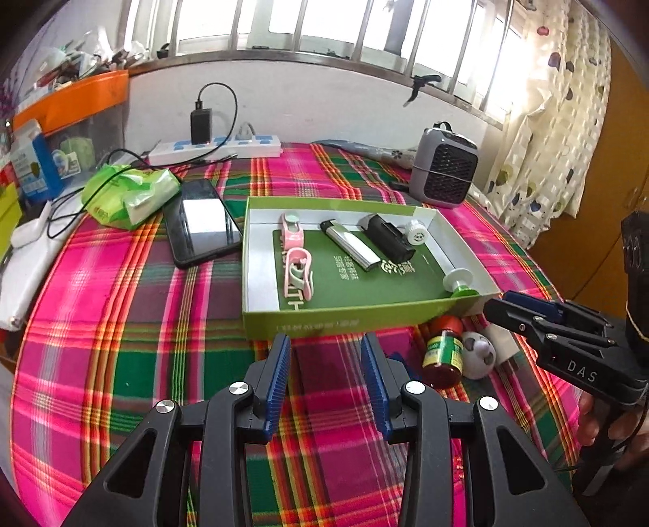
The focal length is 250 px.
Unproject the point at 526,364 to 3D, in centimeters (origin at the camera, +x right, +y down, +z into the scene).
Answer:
(21.9, 9.5, 19.1)

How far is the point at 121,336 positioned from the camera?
14.6 cm

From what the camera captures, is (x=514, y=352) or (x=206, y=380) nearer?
(x=206, y=380)

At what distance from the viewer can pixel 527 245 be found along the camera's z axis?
771 millimetres

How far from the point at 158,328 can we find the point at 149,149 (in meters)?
0.523

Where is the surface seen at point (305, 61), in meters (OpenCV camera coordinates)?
(-0.039, -0.458, 0.389)

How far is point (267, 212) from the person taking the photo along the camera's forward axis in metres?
0.256

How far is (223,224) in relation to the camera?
9.63 inches

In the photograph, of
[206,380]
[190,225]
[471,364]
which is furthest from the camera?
[190,225]

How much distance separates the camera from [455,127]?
53.8cm

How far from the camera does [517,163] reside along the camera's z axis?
1.552 feet

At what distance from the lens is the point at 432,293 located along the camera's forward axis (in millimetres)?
237

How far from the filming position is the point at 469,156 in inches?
12.68

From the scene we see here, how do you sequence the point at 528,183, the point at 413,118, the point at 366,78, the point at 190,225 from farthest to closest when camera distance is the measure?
the point at 528,183 > the point at 413,118 > the point at 366,78 > the point at 190,225

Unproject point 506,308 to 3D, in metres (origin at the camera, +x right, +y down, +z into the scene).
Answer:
(0.130, 0.024, 0.143)

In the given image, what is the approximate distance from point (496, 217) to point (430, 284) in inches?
20.03

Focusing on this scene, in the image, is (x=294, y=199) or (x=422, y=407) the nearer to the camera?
(x=422, y=407)

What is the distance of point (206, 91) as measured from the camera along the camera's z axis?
386 mm

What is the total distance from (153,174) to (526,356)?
0.478 meters

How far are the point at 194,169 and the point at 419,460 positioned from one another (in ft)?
1.479

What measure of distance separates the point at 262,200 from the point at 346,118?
15.86 inches

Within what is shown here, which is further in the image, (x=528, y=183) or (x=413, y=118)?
(x=528, y=183)

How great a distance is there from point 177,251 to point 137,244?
2.55 inches
